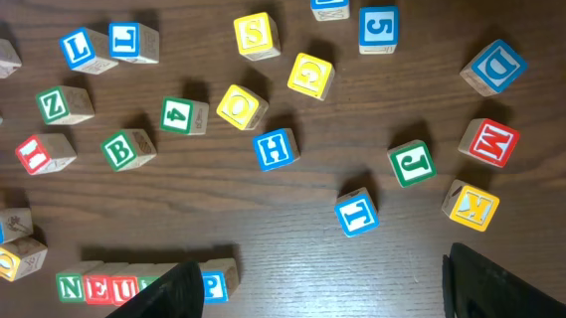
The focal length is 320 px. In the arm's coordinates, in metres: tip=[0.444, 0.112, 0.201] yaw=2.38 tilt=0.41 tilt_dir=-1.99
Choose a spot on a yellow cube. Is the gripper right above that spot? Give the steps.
Yellow cube: pixel (255, 27)
Where the gripper would land: (348, 187)
Error right in the picture ≈ -0.077 m
Error up in the picture ≈ 0.138 m
Picture right, in the arm's axes = (cos(yaw), sin(yaw)) = (cos(2.38), sin(2.38)) = (-0.724, 0.690)
Picture up, in the arm's axes = (-sin(yaw), cos(yaw)) = (-0.690, -0.724)
Move = error right × picture right + error up × picture up = -0.077 × (-0.724, 0.690) + 0.138 × (-0.690, -0.724) = (-0.039, -0.153) m
New position = tip + move = (0.444, 0.112) + (-0.039, -0.153) = (0.405, -0.041) m
Distance to move = √((-0.039)² + (-0.153)²) = 0.158 m
Lined up (within 0.02 m)? 0.158 ≥ 0.02, so no
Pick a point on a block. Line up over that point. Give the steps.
Block: pixel (493, 69)
Where the gripper would land: (348, 187)
Error right in the picture ≈ 0.112 m
Error up in the picture ≈ 0.098 m
Picture right, in the arm's axes = (cos(yaw), sin(yaw)) = (cos(2.38), sin(2.38)) = (-0.724, 0.690)
Picture up, in the arm's axes = (-sin(yaw), cos(yaw)) = (-0.690, -0.724)
Move = error right × picture right + error up × picture up = 0.112 × (-0.724, 0.690) + 0.098 × (-0.690, -0.724) = (-0.149, 0.006) m
New position = tip + move = (0.444, 0.112) + (-0.149, 0.006) = (0.295, 0.118) m
Distance to move = √((-0.149)² + 0.006²) = 0.149 m
Lined up before moving (within 0.02 m)? 0.149 ≥ 0.02, so no
